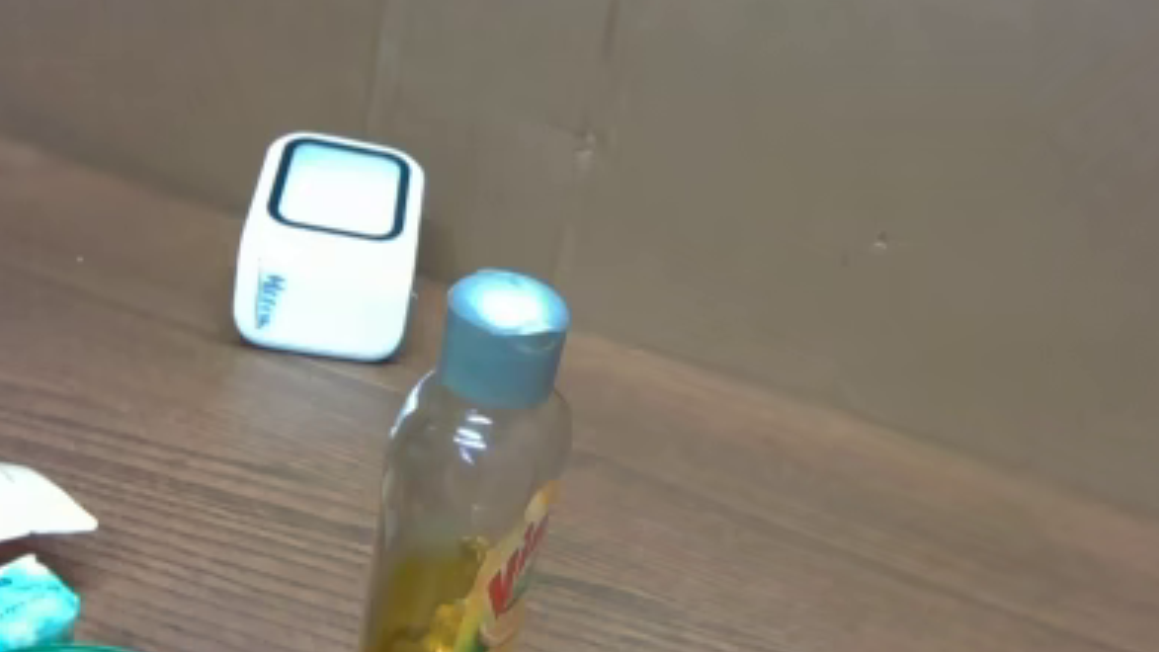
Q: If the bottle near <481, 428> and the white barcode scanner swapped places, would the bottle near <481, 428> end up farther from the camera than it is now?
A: yes
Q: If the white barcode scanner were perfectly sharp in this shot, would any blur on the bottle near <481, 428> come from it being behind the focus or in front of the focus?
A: in front of the focus
